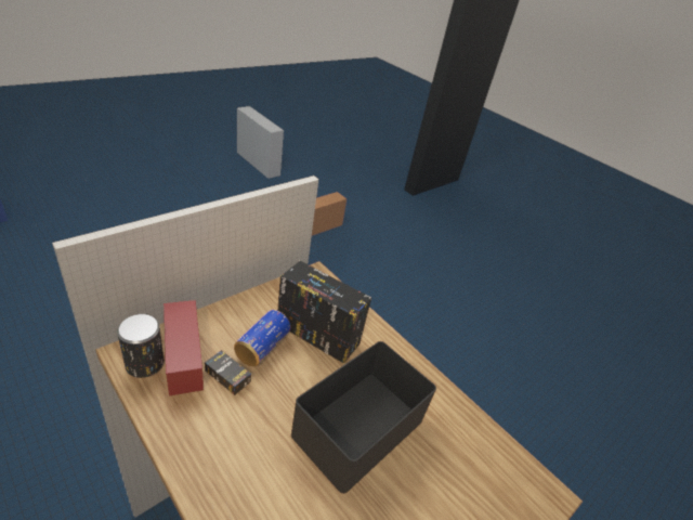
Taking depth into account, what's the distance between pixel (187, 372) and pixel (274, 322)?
20.8 centimeters
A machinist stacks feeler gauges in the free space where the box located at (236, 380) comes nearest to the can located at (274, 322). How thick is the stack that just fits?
1.7 centimeters
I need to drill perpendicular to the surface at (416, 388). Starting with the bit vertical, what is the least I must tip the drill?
90°
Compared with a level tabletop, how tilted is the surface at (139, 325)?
0°
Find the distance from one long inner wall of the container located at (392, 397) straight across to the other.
14.4 centimeters
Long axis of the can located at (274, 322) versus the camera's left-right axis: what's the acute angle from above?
61°
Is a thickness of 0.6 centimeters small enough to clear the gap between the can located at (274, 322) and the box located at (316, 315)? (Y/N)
Y
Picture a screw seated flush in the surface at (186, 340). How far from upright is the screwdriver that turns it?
0°
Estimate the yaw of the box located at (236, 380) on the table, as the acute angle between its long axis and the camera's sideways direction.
37°
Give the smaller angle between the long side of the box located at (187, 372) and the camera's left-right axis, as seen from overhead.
72°
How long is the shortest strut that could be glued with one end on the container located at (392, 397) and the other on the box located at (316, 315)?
5.4 centimeters
